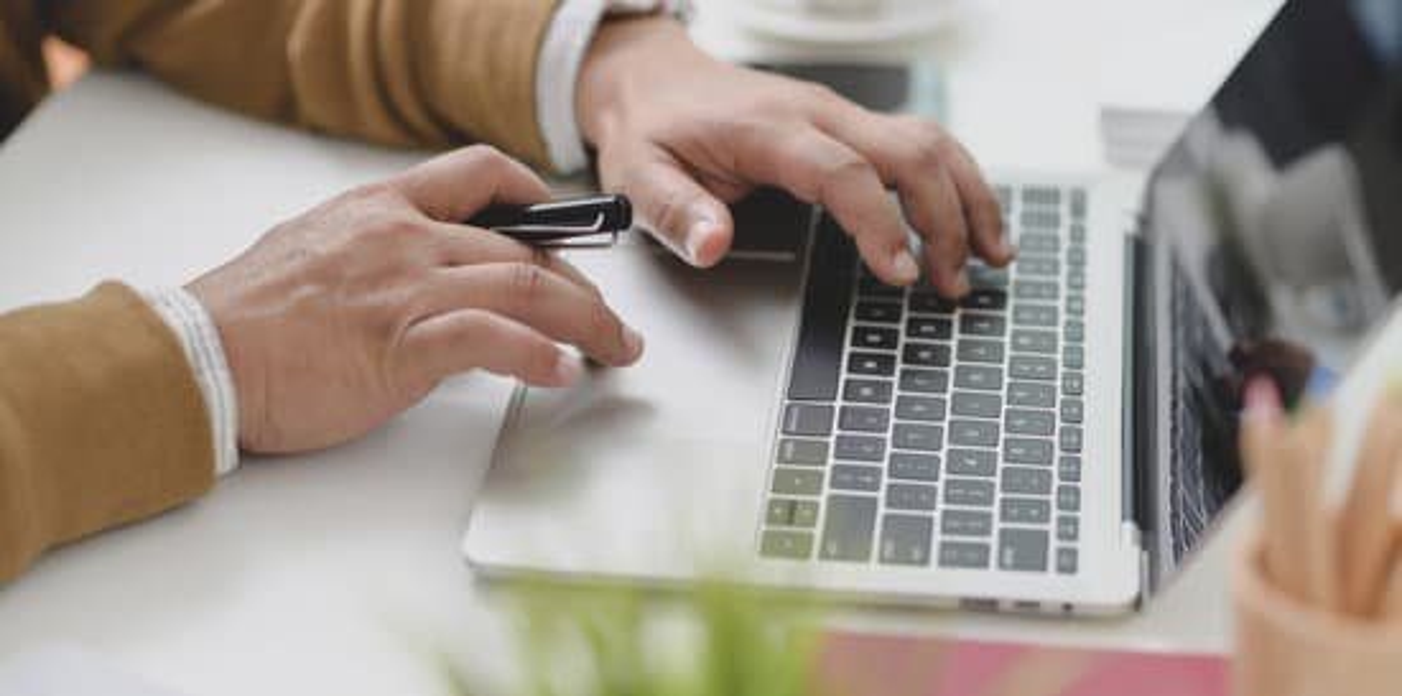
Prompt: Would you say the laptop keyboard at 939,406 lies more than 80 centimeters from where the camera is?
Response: Yes

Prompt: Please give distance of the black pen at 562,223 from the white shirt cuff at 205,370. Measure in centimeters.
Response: 15.1

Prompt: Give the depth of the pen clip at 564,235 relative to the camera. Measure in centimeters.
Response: 113.6

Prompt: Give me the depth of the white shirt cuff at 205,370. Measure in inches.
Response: 41.9

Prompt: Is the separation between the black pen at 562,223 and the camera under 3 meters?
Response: Yes

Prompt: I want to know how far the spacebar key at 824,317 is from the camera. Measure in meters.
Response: 1.150

